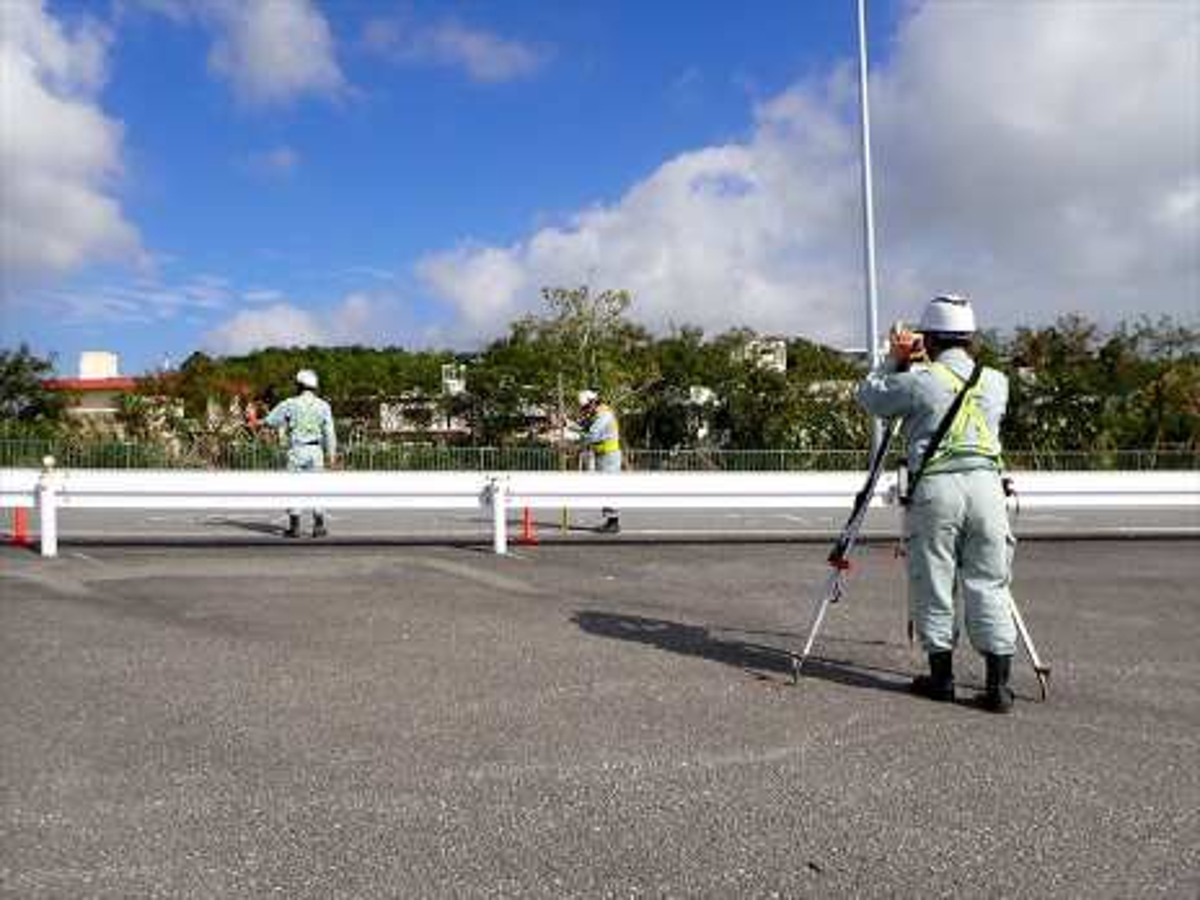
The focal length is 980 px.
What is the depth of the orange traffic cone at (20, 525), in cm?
1065.6
